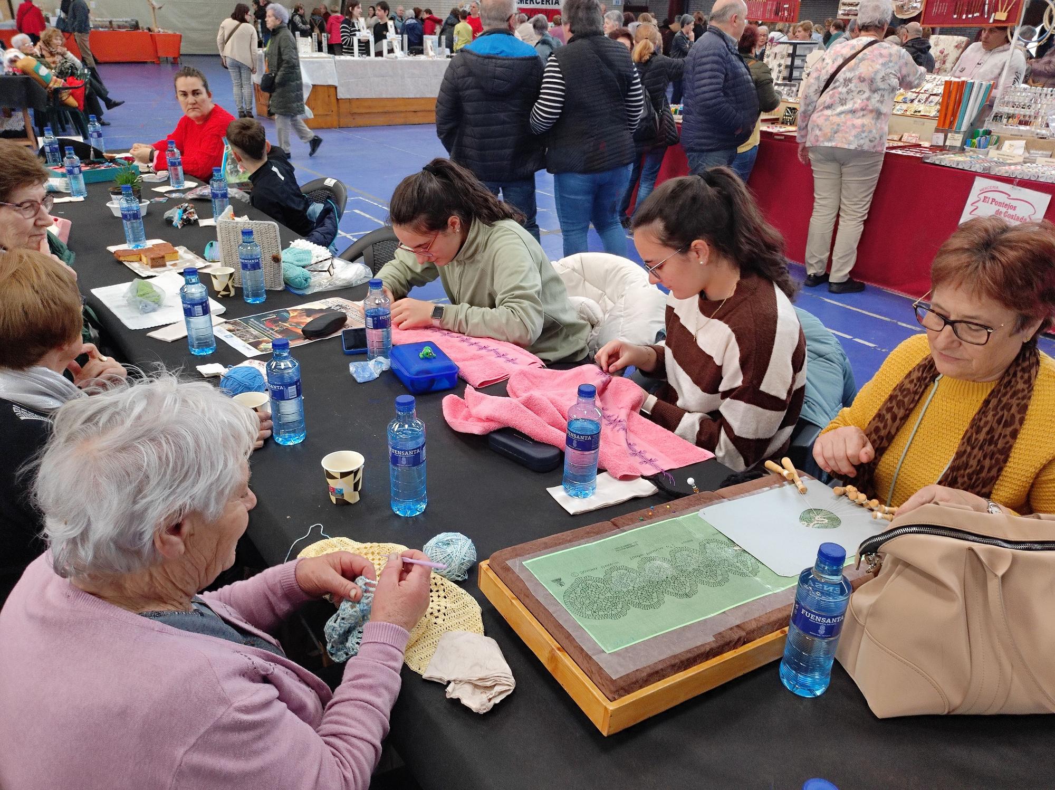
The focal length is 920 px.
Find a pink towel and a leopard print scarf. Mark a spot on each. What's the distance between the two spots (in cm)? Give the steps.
Pink towel: at (550, 419), depth: about 185.8 cm
Leopard print scarf: at (978, 433), depth: about 162.2 cm
Offset across the image: about 74.4 cm
Depth offset = 185.8 - 162.2 = 23.6 cm
Distance = sqrt(offset across the image^2 + depth offset^2) = sqrt(74.4^2 + 23.6^2) = 78.1 cm
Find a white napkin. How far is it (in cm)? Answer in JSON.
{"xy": [603, 493], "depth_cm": 169.7}
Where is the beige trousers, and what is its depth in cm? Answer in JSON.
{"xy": [841, 201], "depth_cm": 460.3}
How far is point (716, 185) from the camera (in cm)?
204.8
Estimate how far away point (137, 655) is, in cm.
108.8
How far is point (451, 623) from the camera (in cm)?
138.7
